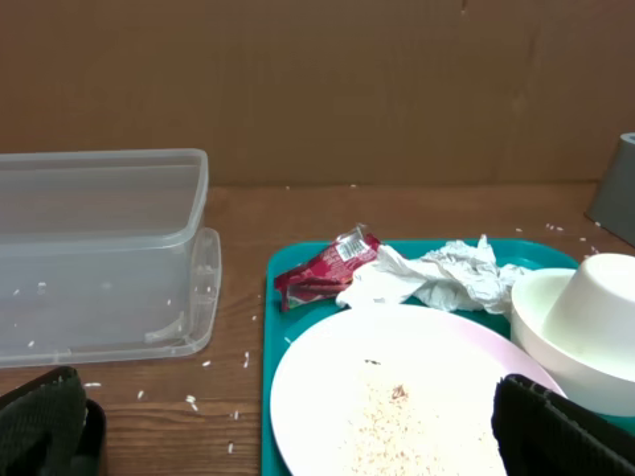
Range to pixel x=283, y=283?
A. 113.9cm B. 53.0cm C. 36.2cm D. 77.7cm
Answer: C. 36.2cm
Range to pixel x=158, y=61?
A. 85.4cm B. 140.3cm C. 52.0cm D. 230.3cm
Answer: C. 52.0cm
Range to pixel x=400, y=68?
A. 55.6cm B. 39.0cm C. 79.2cm
Answer: A. 55.6cm
Range to pixel x=500, y=314?
A. 54.9cm B. 80.7cm C. 37.3cm
Answer: C. 37.3cm
Range to pixel x=521, y=247?
A. 100.1cm B. 218.2cm C. 46.0cm
Answer: C. 46.0cm
